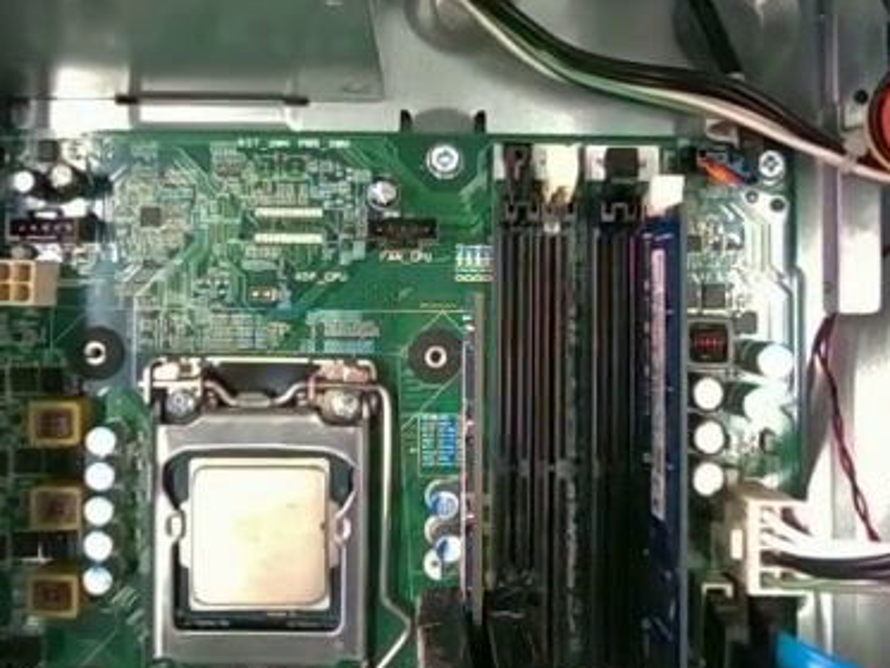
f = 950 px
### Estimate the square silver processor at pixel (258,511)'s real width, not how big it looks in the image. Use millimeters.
Approx. 31 millimeters

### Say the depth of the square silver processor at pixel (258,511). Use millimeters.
Approx. 202 millimeters

